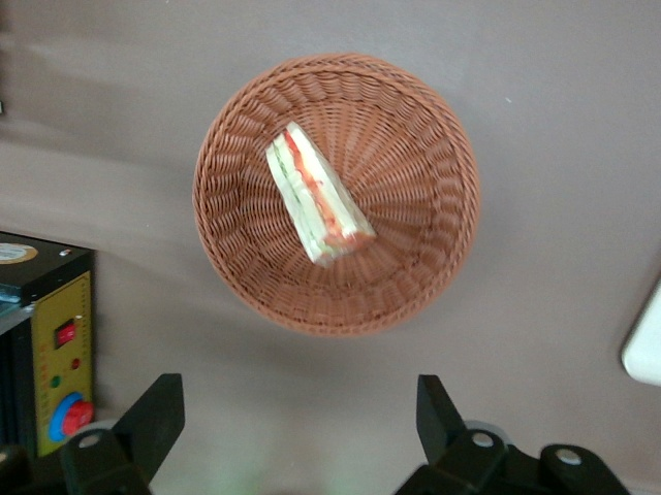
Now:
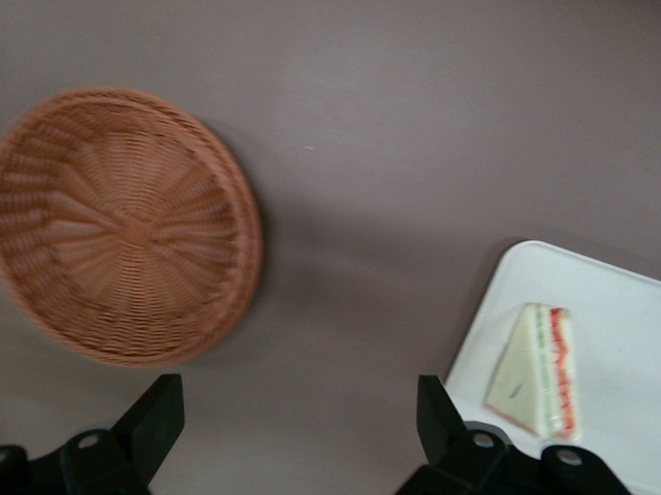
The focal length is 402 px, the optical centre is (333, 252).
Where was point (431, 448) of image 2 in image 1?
on the gripper
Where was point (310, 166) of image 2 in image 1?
[509, 119]
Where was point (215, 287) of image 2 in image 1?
[411, 251]
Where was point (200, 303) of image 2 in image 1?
[397, 269]
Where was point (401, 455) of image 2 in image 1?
[585, 401]
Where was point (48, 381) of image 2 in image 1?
[235, 357]
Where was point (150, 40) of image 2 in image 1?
[344, 0]
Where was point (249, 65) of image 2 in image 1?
[449, 16]
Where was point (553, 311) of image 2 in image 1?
out of view
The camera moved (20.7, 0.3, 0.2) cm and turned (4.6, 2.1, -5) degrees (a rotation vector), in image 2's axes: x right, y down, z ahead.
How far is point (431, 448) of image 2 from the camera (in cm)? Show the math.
In image 1: it moves with the camera, so can't triangulate
Estimated depth ~ 12.7 cm
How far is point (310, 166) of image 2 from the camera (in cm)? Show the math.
In image 1: (509, 119)
Lens distortion: small
Without the rotation = (509, 119) rotated by (-4.6, -2.1, 5) degrees = (497, 170)
Shift in x = 497 - 310 = 187 px
Pixels from centre = 497 - 333 = 164 px
Depth = (focal length * move right - pixels from centre * move ahead) / shift = (402 * 20.7 - 164 * 0.2) / 187 = (8321.4 - 32.8) / 187 = 8288.6 / 187 = 44.3 cm
